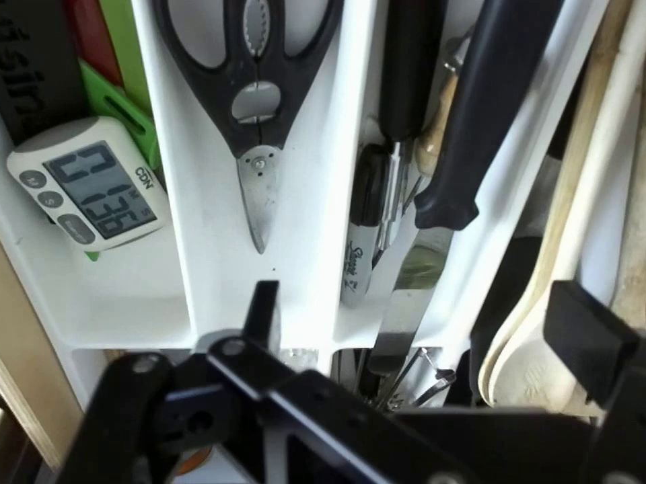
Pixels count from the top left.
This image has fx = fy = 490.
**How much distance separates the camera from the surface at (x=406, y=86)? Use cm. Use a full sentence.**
The surface at (x=406, y=86) appears at a camera distance of 25 centimeters.

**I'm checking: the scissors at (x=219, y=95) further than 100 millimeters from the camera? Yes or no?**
yes

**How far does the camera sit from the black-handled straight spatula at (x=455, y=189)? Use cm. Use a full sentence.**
The black-handled straight spatula at (x=455, y=189) lies at roughly 24 centimeters from the camera.

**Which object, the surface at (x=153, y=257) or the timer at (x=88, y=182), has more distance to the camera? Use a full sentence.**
Between the surface at (x=153, y=257) and the timer at (x=88, y=182), the greater distance from the camera belongs to the surface at (x=153, y=257).

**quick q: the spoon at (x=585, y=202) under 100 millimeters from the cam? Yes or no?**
no

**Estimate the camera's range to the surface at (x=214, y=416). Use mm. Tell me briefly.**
The surface at (x=214, y=416) is at a depth of 115 millimeters.

